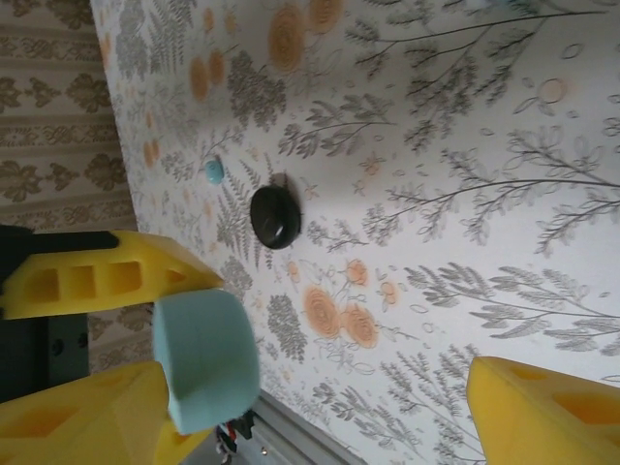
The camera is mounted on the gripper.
> What's the distance from my viewpoint to pixel (372,378)? (in mm)
256 millimeters.
> Which would the camera see as farther away: pixel (371,198) or pixel (266,168)?
Pixel (266,168).
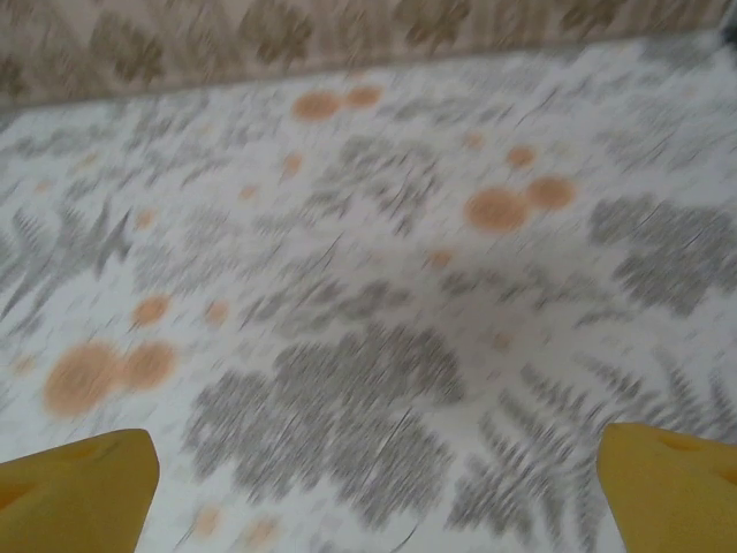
> What's the distance from my viewpoint to pixel (236,444)? (in mm)
241 millimeters.
> Which would the camera see as farther away: pixel (499,220) or pixel (671,378)?
Pixel (499,220).
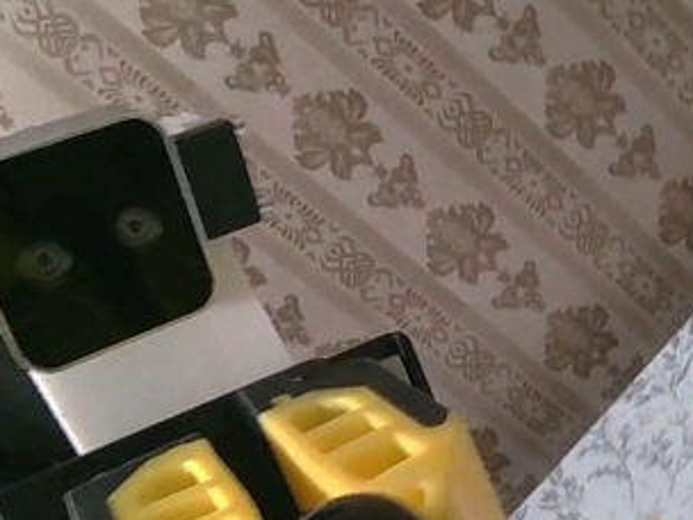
> What's the distance from my viewpoint to pixel (586,135)? (in mm)
709 millimeters.
